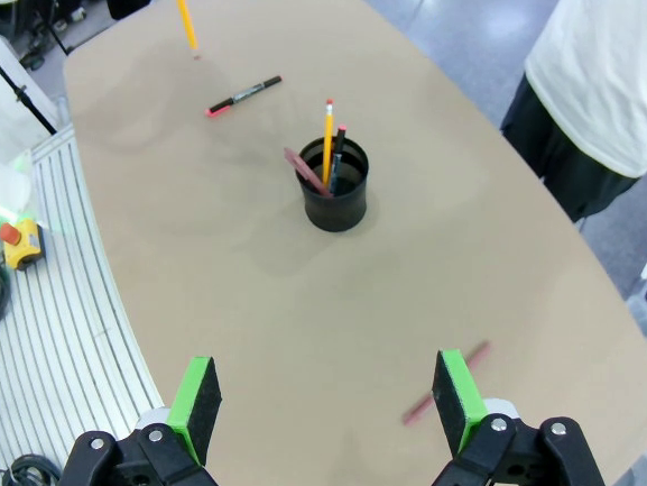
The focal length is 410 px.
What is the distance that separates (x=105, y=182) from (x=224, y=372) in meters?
0.362

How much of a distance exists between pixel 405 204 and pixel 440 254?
0.267 feet

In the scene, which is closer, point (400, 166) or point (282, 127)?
point (400, 166)

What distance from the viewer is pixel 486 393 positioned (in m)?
0.442

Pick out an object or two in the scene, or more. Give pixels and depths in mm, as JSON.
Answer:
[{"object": "maroon pen", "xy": [418, 410], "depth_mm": 437}]

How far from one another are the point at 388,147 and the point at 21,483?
85.6cm

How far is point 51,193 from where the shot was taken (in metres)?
0.756

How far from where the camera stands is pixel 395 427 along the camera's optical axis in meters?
0.437

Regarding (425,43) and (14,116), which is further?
(425,43)

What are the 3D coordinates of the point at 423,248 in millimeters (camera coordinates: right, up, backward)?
(128, -7, -513)

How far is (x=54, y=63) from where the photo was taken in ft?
6.855

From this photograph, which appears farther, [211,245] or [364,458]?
[211,245]

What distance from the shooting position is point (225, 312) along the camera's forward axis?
0.501m

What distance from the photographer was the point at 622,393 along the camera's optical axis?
418 mm

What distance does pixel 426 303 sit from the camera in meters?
0.487

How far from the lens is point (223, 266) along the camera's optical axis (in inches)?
20.59

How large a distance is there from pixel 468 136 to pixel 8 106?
6.359 ft

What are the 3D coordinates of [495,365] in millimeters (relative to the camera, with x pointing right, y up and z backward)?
(209, -148, -453)
